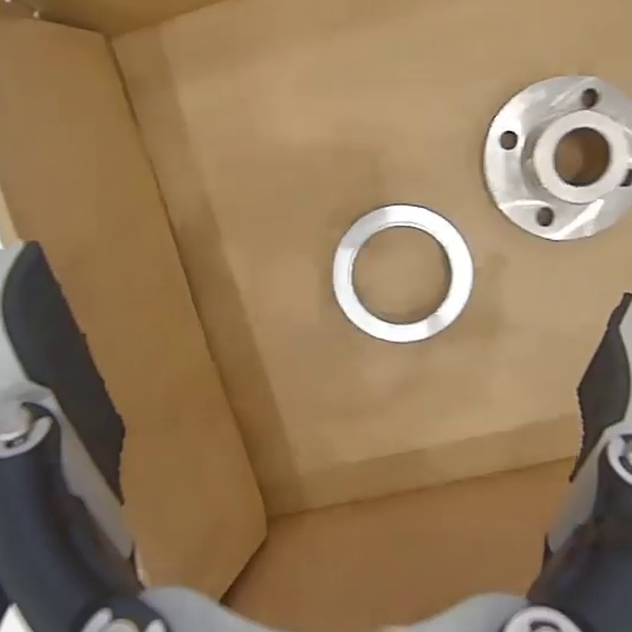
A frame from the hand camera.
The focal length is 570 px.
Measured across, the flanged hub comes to two inches.
